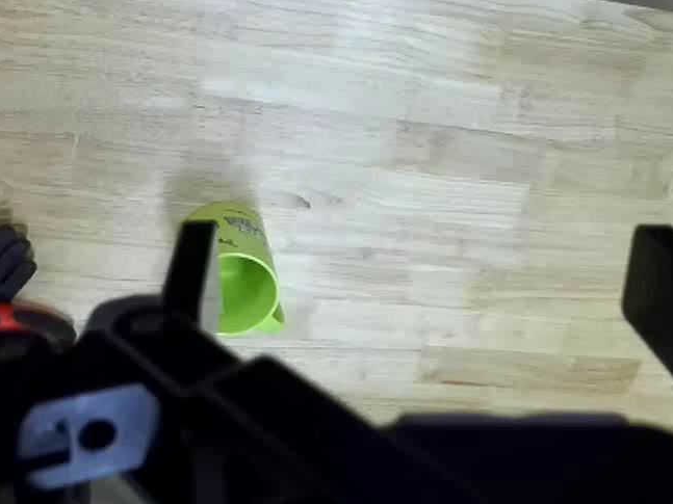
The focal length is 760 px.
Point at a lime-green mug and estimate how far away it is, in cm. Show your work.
Location: (250, 287)
Opposite edges: (220, 203), (254, 330)
Span in the image = √((254 - 220)² + (330 - 203)²) = 131 px
Real span ≈ 12.1 cm
Distance = focal length × real span / span in the image = 760 × 12.1 / 131 = 70.2 cm
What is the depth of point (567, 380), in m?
0.885
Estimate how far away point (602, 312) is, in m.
0.849
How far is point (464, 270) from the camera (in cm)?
79.9
